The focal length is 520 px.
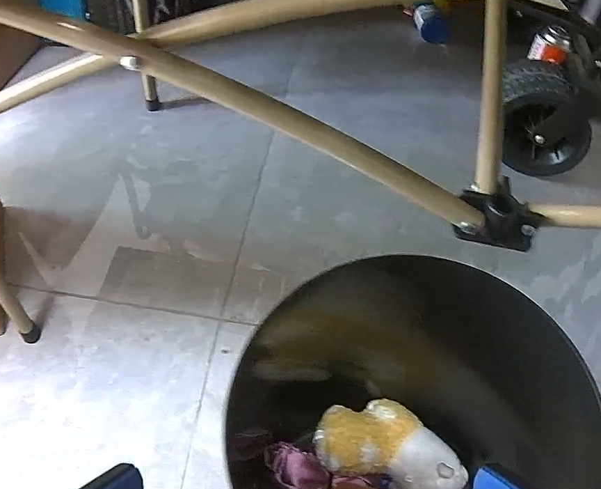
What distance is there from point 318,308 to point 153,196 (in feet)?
1.46

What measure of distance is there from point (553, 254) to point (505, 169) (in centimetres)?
16.8

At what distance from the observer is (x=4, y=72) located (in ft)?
2.77

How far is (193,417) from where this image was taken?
511 millimetres

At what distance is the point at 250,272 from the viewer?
0.63 metres

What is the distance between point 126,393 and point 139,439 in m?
0.06

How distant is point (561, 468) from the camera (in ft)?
0.91

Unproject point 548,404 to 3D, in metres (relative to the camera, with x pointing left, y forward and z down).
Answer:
(-0.163, 0.300, 0.099)

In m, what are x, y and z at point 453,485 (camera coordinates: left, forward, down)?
(-0.131, 0.393, 0.201)

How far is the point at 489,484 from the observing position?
4.63 inches

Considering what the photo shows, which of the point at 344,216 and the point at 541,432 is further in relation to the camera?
the point at 344,216

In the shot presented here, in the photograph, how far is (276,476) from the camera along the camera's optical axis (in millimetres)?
426

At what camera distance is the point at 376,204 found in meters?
0.71

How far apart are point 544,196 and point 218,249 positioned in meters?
0.51

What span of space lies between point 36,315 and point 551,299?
66.3 cm

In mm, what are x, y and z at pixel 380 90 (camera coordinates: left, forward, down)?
(-136, 879, -272)

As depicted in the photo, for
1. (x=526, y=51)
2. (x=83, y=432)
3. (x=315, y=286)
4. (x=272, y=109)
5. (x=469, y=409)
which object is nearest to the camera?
(x=272, y=109)

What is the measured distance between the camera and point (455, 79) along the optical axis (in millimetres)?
933

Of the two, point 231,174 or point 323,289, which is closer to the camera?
point 323,289

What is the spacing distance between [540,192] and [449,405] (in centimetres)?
49.2

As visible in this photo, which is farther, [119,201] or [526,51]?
[526,51]

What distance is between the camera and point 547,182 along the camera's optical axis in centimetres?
78.4

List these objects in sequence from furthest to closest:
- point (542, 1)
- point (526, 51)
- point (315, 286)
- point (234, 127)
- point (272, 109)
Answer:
point (526, 51) → point (234, 127) → point (542, 1) → point (315, 286) → point (272, 109)
